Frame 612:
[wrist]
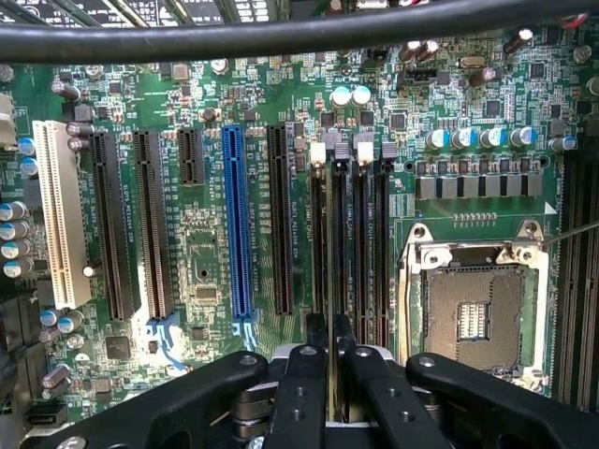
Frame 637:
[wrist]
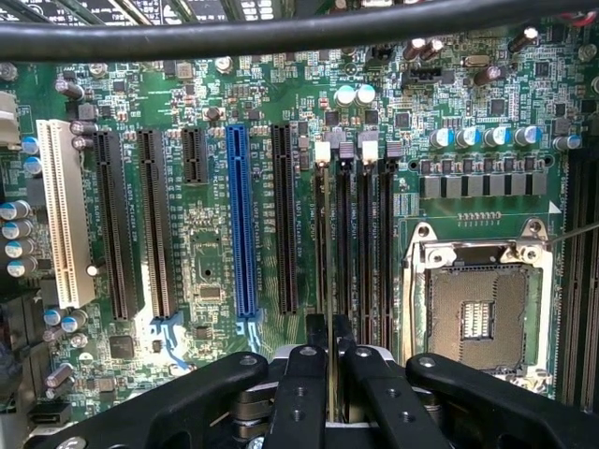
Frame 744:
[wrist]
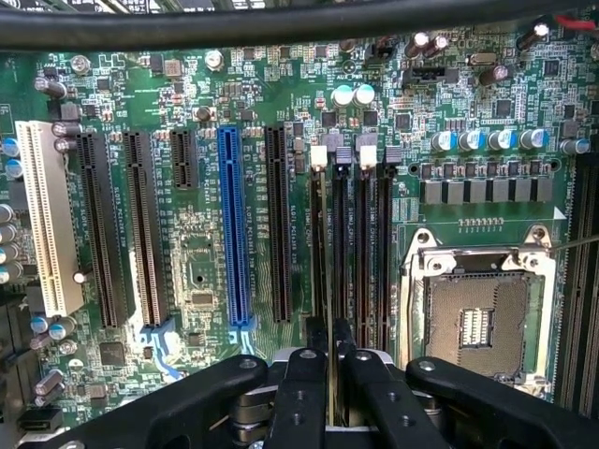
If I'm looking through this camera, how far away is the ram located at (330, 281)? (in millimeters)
178
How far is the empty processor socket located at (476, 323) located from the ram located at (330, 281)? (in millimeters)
77
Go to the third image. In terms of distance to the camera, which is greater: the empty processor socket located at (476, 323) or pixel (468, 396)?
empty processor socket located at (476, 323)
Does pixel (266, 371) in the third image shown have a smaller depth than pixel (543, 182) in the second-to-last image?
yes
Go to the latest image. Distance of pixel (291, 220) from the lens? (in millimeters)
174
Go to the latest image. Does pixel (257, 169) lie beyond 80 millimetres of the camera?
yes
